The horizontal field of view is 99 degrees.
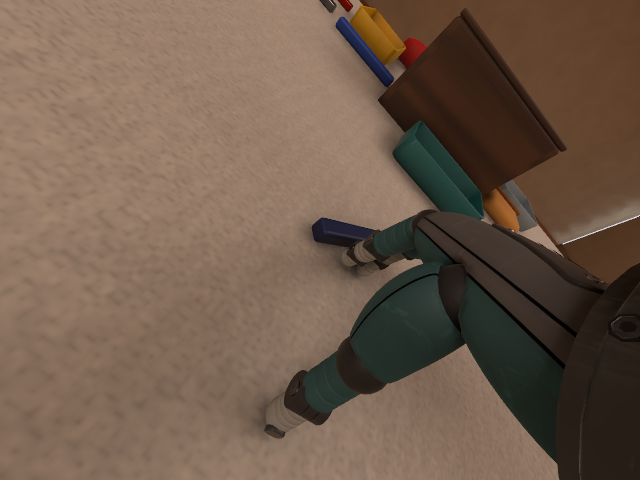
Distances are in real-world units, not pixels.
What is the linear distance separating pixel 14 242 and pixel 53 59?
97 mm

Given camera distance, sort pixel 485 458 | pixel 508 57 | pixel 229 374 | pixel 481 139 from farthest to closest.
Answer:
1. pixel 508 57
2. pixel 481 139
3. pixel 485 458
4. pixel 229 374

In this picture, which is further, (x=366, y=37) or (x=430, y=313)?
(x=366, y=37)

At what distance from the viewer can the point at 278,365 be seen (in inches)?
5.11

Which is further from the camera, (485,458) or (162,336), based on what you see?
(485,458)

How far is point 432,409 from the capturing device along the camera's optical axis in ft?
0.592

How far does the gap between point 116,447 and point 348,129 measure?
298mm

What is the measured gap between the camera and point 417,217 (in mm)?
119

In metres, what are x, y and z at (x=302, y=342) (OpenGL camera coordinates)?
(-0.009, -0.054, -0.143)

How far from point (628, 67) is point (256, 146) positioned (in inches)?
283.53

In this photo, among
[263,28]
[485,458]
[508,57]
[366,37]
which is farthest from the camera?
[508,57]

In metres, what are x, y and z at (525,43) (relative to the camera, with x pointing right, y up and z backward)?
(3.586, 3.429, -4.771)

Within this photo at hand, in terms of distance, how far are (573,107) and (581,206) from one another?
6.937 feet

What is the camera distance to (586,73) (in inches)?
184.77

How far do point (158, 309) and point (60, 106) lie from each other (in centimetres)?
10.2

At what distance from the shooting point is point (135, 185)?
12.7cm

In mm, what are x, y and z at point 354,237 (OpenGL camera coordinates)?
(24, 2, -191)

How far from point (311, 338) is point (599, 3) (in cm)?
699.7

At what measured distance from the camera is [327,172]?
23.3 cm

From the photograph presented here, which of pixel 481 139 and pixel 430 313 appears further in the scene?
pixel 481 139

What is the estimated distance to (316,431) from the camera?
0.127 metres

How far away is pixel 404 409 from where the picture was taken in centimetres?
16.5

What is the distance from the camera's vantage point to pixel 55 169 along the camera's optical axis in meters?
0.110
